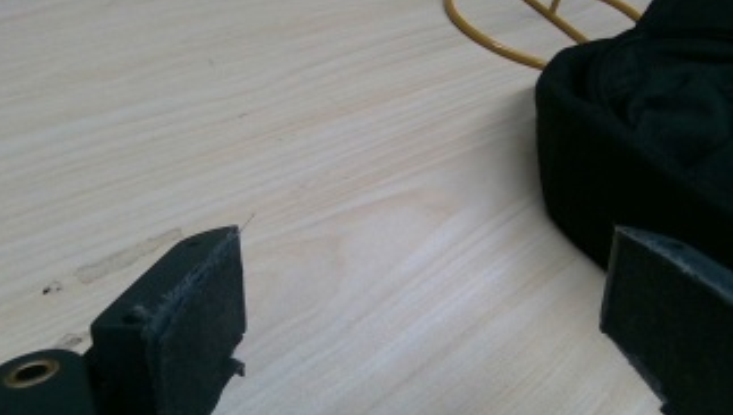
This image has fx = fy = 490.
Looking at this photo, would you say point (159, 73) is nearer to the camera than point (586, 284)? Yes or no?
No
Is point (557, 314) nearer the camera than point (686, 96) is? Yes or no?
Yes
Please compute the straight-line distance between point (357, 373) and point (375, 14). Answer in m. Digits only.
0.268
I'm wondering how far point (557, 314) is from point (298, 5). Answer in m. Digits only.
0.271
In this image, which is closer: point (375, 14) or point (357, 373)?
point (357, 373)
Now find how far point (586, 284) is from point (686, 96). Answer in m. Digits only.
0.108
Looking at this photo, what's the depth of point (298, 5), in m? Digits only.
0.349
